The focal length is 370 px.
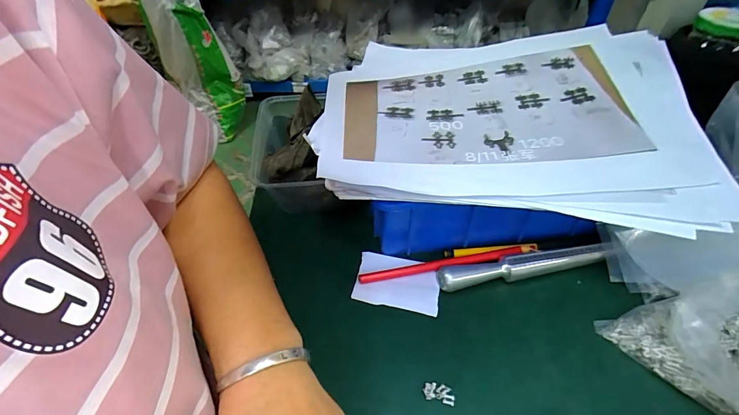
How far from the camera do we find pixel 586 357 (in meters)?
0.288

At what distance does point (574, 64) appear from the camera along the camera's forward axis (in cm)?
35.4

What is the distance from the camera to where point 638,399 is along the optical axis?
0.266 metres

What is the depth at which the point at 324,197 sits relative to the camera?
377mm

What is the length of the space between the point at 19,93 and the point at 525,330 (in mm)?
340

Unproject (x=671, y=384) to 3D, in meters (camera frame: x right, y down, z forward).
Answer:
(0.222, 0.130, 0.270)

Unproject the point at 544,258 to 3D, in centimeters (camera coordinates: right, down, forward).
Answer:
(15.7, 4.5, 32.9)

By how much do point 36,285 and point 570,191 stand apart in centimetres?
30.5

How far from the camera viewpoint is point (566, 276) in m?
0.338

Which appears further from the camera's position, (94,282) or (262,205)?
(262,205)

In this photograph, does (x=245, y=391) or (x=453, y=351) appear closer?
(x=245, y=391)

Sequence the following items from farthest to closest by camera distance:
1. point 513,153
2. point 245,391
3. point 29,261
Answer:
point 513,153 → point 245,391 → point 29,261

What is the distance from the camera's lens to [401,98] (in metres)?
0.372

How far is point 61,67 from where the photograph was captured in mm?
149

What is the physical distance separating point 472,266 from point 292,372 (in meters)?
0.184

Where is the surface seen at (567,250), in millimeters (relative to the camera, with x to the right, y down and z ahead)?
(181, 40, 335)

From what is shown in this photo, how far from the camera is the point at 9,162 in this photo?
0.130 metres

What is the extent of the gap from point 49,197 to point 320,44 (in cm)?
234.4

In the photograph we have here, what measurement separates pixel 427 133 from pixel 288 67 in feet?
6.453

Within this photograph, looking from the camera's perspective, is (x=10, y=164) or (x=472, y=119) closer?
(x=10, y=164)

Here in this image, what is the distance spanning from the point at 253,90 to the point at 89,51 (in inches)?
82.03

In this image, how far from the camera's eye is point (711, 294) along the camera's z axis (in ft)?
0.867

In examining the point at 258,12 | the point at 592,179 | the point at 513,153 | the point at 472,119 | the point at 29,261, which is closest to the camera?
the point at 29,261
